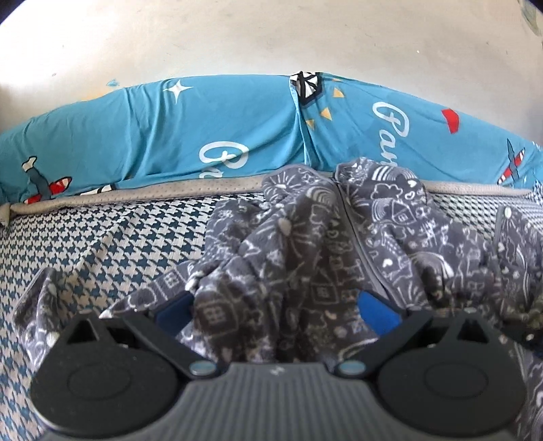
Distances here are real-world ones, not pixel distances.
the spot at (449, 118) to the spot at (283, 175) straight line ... 38.4 cm
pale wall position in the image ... (237, 34)
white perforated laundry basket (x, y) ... not visible
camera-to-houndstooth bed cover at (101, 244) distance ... 25.3 cm
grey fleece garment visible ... yes
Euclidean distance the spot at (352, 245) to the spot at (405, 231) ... 6.4 cm
